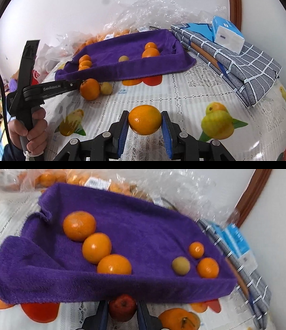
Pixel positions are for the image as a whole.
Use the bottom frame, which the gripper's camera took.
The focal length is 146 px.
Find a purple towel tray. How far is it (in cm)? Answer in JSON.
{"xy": [82, 286], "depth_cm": 11.2}
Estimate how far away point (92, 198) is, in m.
0.244
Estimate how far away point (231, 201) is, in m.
0.481
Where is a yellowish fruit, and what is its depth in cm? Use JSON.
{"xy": [181, 265], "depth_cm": 19.4}
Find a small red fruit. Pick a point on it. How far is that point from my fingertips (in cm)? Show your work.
Where the fingertips would meet: at (121, 305), depth ~ 13.1 cm
Small red fruit: at (122, 307), depth ~ 11.6 cm
Forward = object depth - fingertip depth = 11.6 - 13.1 = -1.5 cm
Right of the fingertips ~ 0.1 cm
Down from the fingertips ~ -0.2 cm
Straight-line distance = sqrt(forward**2 + right**2 + down**2) = sqrt((-1.5)**2 + 0.1**2 + (-0.2)**2) = 1.5 cm
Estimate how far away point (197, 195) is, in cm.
40.7
